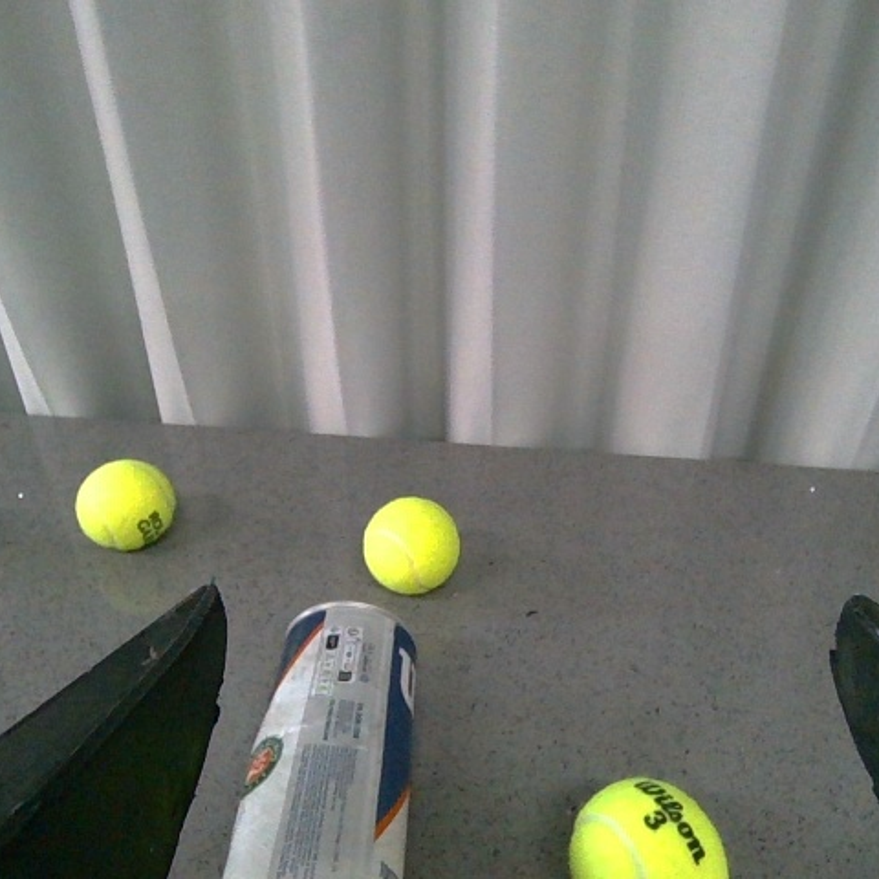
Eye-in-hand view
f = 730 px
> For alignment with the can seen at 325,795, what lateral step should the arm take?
Left by 6.6cm
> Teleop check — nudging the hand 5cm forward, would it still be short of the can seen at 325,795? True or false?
True
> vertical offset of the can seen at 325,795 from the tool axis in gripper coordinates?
Down by 21.7cm
